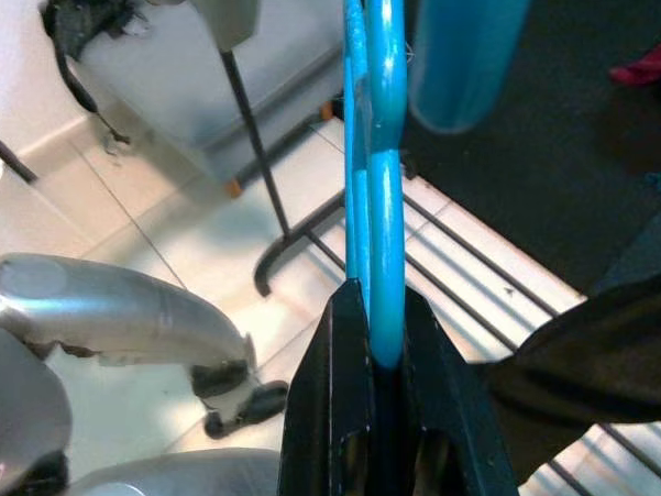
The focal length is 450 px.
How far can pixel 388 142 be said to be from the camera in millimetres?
78

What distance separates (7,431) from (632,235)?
111.1 centimetres

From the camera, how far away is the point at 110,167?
1293 mm

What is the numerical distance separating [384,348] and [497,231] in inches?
39.91

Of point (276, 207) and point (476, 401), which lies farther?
point (276, 207)

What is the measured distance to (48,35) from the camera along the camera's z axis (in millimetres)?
1030

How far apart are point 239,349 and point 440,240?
566mm

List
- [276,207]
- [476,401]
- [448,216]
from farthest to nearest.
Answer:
[448,216], [276,207], [476,401]

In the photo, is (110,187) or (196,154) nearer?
(196,154)

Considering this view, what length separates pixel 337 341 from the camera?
0.244 ft

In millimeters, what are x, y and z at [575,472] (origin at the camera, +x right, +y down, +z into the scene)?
(425, 389, 773)

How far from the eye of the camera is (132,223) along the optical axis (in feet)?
3.890

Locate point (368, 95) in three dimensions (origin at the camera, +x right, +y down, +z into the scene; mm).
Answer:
(7, -27, 78)

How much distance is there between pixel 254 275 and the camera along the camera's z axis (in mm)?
984

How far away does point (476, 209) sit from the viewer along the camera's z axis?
1051 millimetres

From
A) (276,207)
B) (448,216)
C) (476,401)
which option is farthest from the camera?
(448,216)

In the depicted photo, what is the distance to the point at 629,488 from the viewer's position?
0.753 m

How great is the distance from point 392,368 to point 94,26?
3.733 feet

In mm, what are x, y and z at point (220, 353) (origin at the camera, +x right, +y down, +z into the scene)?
(-147, 140, 600)

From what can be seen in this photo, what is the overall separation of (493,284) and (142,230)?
0.881 meters

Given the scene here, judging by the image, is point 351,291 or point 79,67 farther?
point 79,67

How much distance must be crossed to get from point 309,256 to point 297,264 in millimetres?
33

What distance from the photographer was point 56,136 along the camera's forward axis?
1261mm
